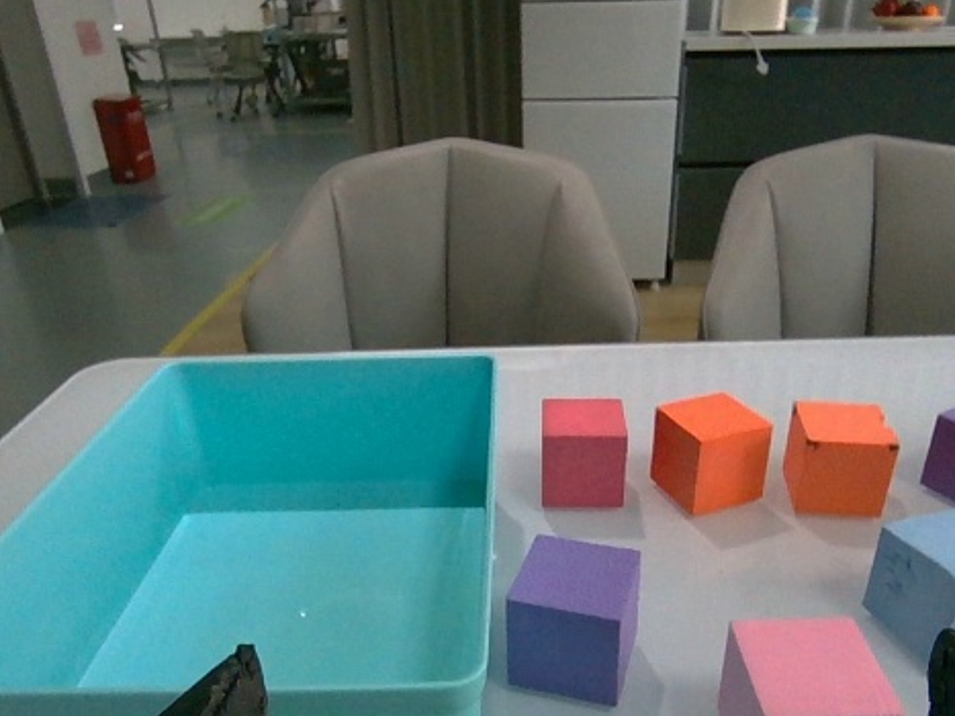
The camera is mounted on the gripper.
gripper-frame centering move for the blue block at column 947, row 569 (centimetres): right 22.0 and down 18.3
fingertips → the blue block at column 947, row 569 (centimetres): 38.3
